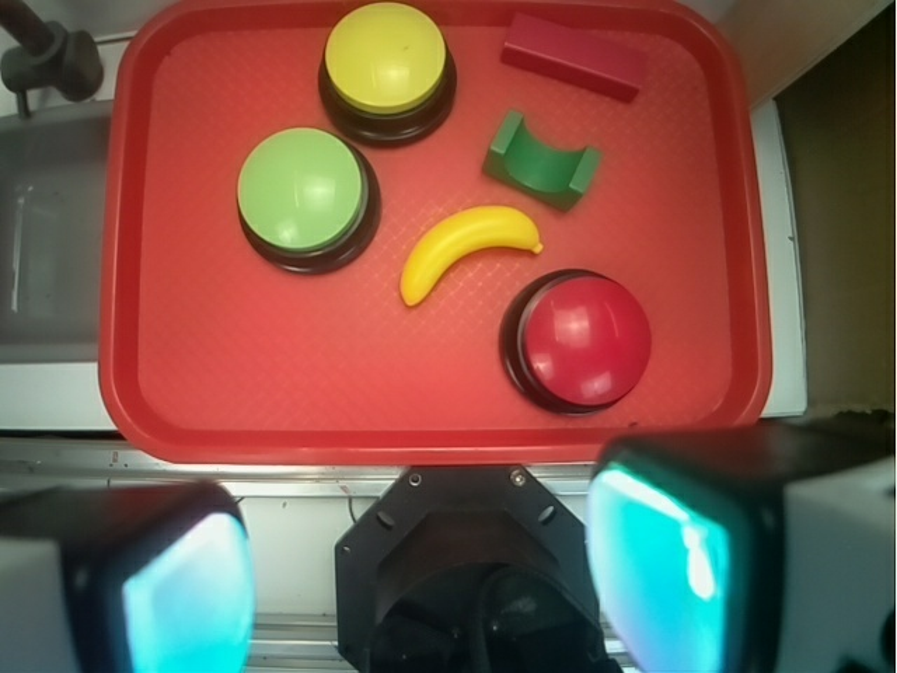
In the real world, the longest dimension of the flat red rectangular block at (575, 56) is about 93 mm.
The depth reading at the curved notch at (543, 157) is 281 mm.
